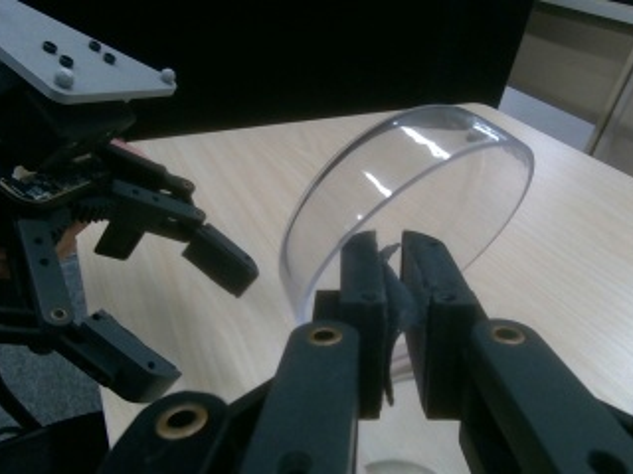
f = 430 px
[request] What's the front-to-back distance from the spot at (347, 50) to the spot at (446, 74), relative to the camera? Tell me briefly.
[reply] Just about 18.4 centimetres.
